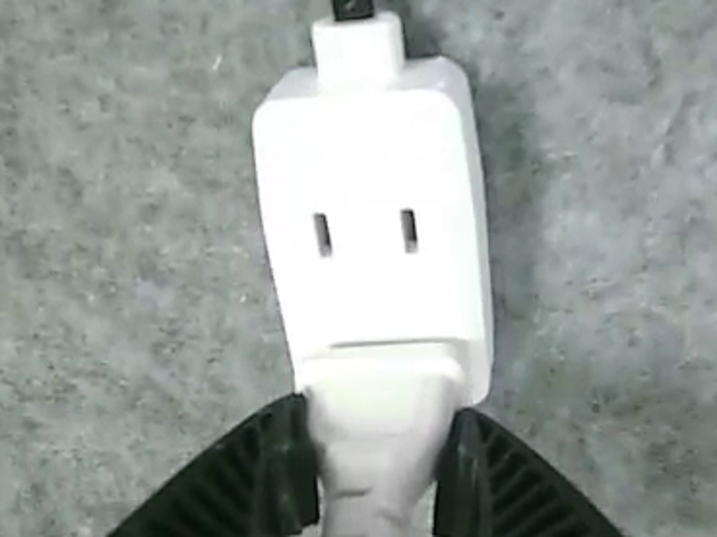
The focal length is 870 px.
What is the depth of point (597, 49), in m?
0.119
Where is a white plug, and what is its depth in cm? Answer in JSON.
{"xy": [369, 177], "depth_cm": 10.9}
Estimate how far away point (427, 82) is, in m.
0.105
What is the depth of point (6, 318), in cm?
15.9
